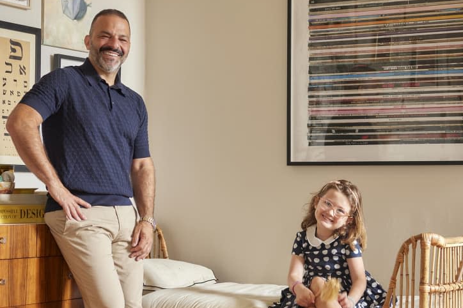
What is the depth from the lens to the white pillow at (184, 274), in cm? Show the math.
Opposite edges: (143, 274), (214, 275)
Real size across the view ≈ 31.7 cm
Size in the image = √((214 - 143)² + (275 - 274)²) = 71 px
Focal length ≈ 810 px
Distance from the camera = focal length · real size / size in the image = 810 · 31.7 / 71 = 361.6 cm
